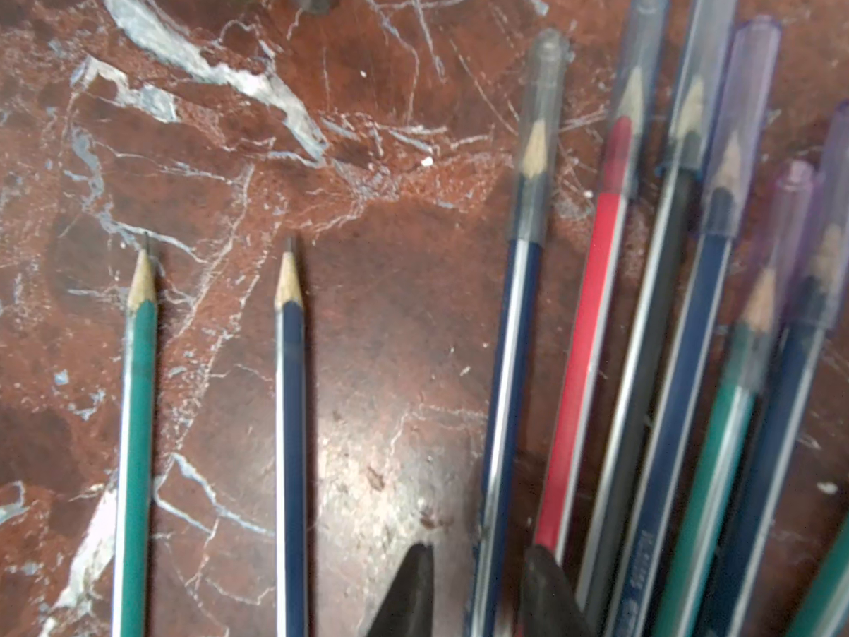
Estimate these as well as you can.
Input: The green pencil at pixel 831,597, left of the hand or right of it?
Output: Relative to my fingers, the green pencil at pixel 831,597 is on my right.
